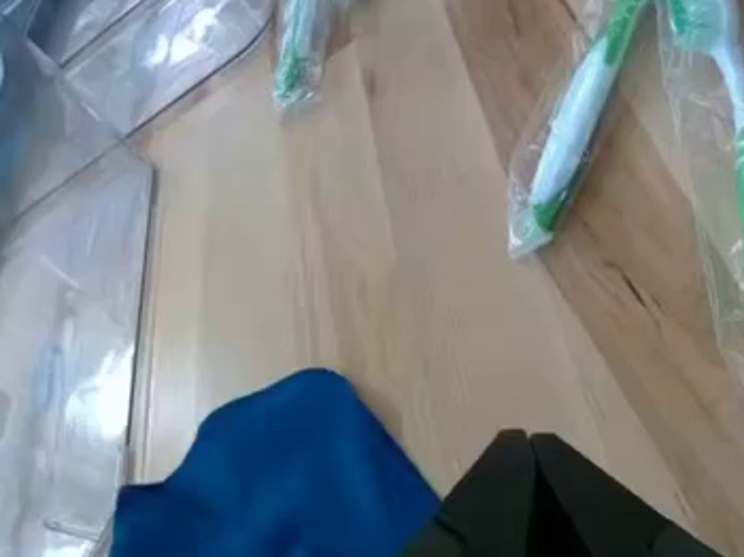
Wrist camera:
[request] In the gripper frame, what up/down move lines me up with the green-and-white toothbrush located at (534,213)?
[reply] Shift 1.0 in up.
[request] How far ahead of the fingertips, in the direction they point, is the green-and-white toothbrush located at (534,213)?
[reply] Still 4.3 in.
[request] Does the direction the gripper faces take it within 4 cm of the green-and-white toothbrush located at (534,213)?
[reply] Yes
